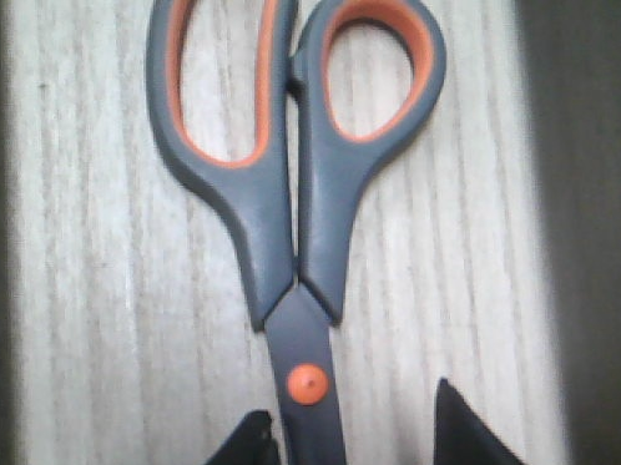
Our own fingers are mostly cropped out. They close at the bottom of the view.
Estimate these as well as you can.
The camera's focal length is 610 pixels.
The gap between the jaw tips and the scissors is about 0.052 m.
